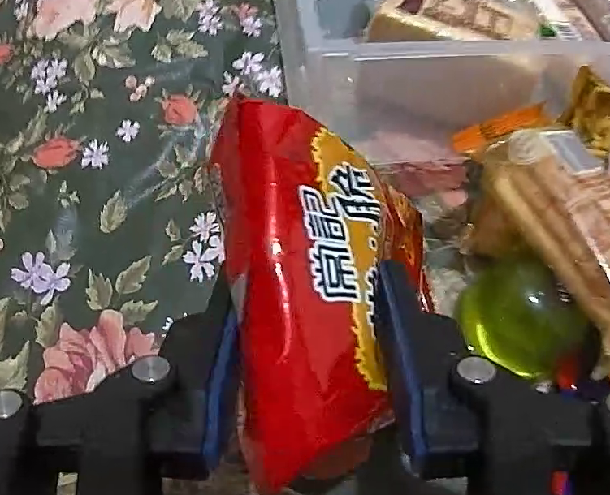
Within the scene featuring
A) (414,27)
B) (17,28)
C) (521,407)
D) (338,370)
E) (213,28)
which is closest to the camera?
(521,407)

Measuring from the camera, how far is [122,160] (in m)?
0.208

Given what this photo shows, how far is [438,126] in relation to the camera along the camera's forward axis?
7.50 inches

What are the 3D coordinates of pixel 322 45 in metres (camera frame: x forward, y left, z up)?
(0.145, -0.005, 0.062)

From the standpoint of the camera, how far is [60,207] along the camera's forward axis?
0.651 ft

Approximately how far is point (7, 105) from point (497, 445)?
275mm

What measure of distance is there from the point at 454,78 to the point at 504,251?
0.067 m

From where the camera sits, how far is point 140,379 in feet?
0.263

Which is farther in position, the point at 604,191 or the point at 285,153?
the point at 604,191

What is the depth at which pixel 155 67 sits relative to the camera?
9.03 inches

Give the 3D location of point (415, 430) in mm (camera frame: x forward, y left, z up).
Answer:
(74, -17, -30)

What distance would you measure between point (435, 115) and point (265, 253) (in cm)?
11.4

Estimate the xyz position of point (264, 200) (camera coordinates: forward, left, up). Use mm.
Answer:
(104, 8, 10)

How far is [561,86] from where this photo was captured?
17.5cm

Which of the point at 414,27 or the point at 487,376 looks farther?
the point at 414,27

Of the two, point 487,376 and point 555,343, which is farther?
point 555,343

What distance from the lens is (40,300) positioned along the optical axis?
0.178 m

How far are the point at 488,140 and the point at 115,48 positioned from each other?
19.3 cm

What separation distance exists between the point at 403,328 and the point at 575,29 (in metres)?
0.237

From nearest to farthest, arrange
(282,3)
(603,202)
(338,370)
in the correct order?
(338,370)
(603,202)
(282,3)

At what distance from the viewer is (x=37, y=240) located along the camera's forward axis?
19.1 centimetres

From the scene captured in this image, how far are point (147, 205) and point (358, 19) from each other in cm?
15.6

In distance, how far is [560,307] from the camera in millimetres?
151
